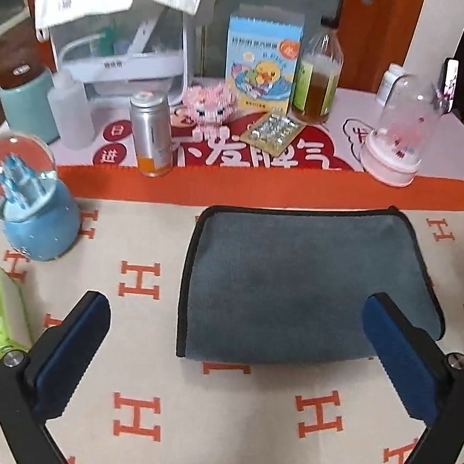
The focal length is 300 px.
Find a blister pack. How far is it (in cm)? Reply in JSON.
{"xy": [275, 132], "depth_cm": 49.9}
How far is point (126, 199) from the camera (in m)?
0.388
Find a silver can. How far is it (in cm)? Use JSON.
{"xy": [150, 134], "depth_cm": 37.0}
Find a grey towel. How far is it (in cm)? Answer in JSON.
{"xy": [306, 284], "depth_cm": 31.5}
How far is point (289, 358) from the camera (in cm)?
25.4
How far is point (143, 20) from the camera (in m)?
0.404
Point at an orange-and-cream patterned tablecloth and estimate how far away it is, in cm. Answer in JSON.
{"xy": [137, 417], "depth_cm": 22.4}
